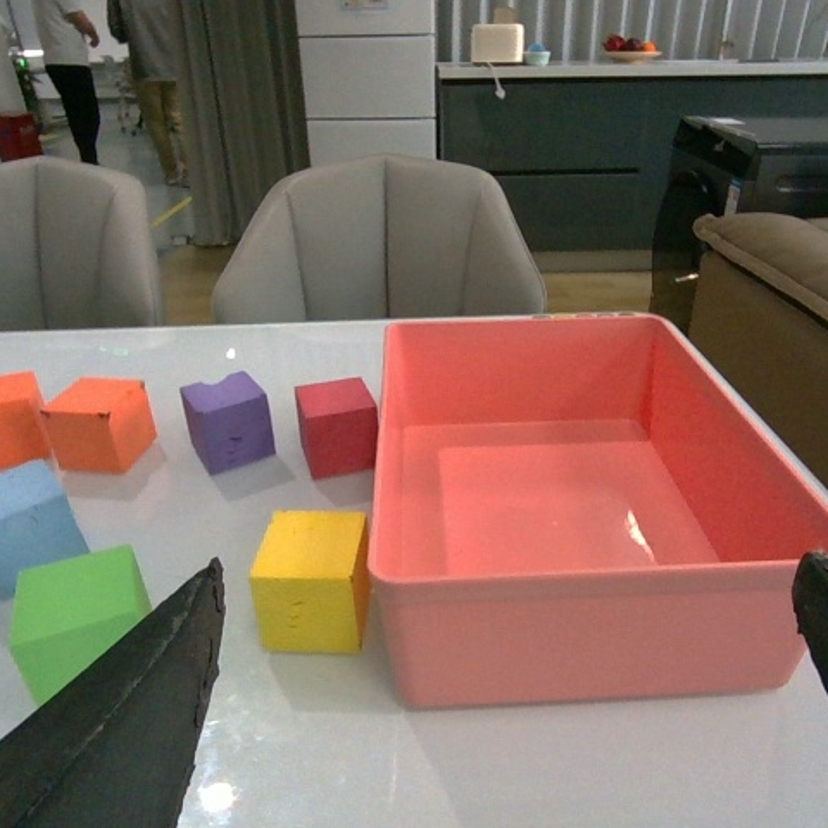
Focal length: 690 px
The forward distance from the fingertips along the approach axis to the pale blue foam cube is 10.5 inches.
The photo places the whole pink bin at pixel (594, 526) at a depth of 20.1 inches.
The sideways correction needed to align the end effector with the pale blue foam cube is 10.6 inches left.
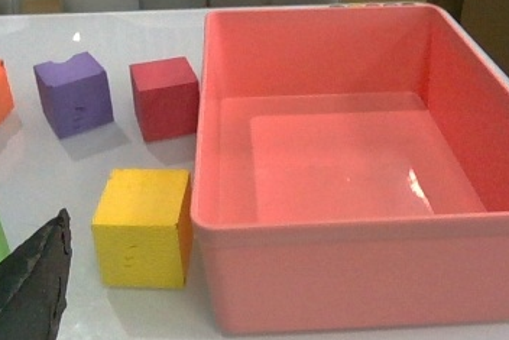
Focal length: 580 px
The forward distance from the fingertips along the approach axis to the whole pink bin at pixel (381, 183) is 12.9 inches.
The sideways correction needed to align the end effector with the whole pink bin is 4.6 inches right.
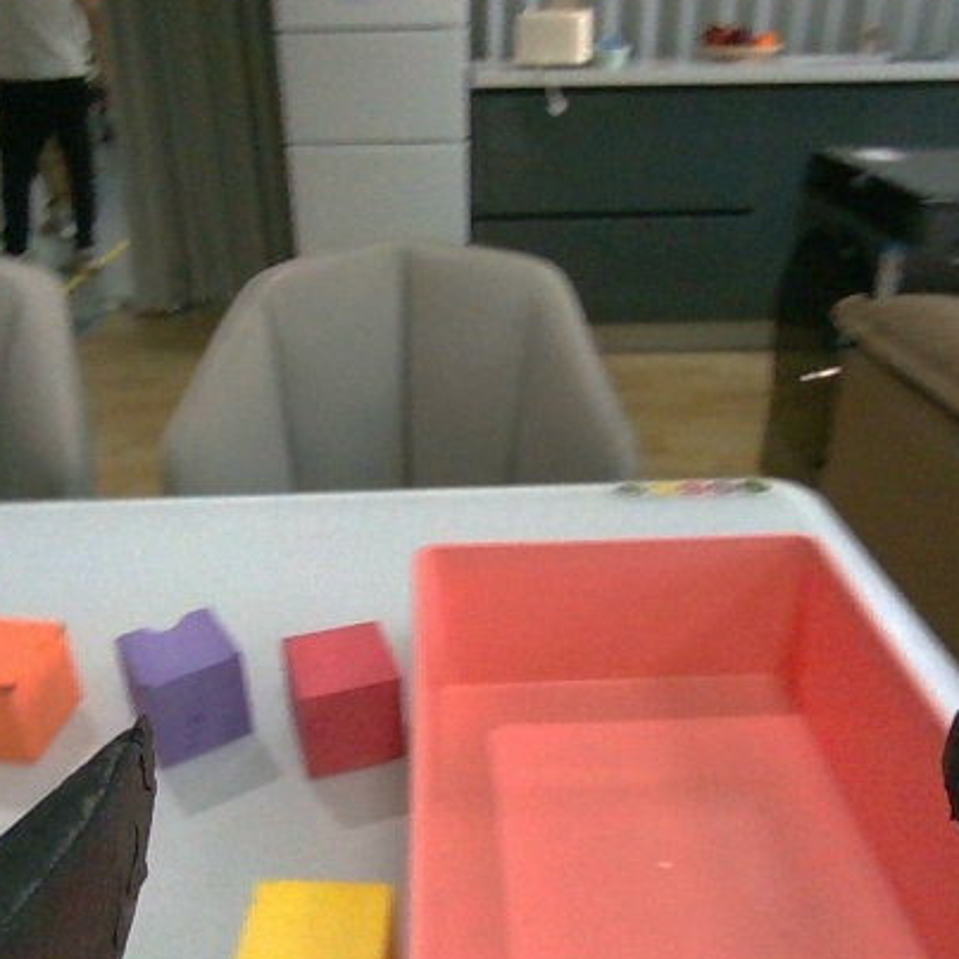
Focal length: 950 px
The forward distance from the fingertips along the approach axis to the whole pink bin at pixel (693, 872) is 9.9 inches.
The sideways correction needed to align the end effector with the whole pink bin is 4.9 inches right.
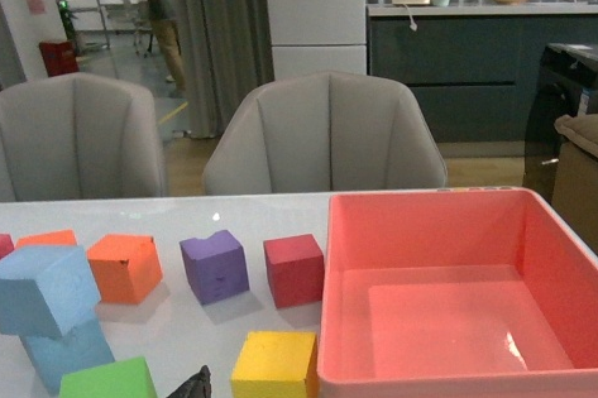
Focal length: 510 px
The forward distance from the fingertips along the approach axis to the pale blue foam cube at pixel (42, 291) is 9.9 inches.
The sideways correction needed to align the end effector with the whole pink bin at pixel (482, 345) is 4.6 inches right.
